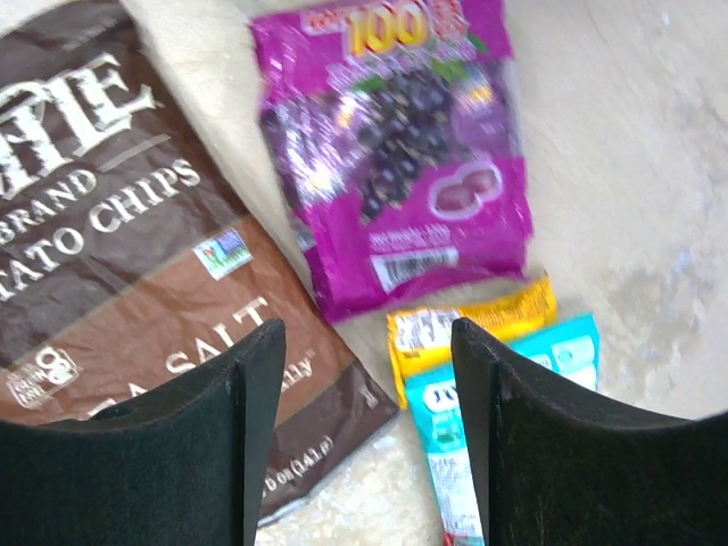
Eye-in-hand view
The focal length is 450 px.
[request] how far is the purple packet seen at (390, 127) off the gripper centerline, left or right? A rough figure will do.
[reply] right by 1 centimetre
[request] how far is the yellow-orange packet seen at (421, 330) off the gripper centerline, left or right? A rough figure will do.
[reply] right by 3 centimetres
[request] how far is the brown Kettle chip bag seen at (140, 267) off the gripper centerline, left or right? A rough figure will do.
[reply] left by 11 centimetres
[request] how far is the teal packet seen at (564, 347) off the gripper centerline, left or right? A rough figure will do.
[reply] right by 13 centimetres
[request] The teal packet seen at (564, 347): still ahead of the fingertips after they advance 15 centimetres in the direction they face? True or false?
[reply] false
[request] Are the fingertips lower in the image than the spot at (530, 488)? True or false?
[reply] false
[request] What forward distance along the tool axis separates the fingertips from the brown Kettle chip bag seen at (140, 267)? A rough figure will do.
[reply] 6 centimetres
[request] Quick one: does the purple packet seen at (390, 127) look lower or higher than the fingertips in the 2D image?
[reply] higher
